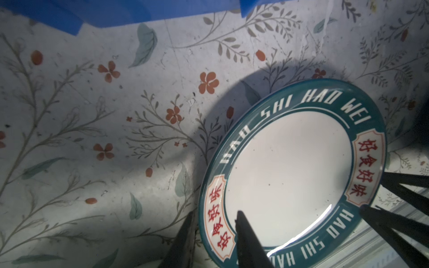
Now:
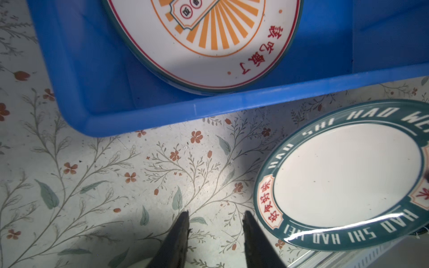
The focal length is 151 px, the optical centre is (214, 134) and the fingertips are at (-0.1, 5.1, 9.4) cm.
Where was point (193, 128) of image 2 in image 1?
[202, 66]
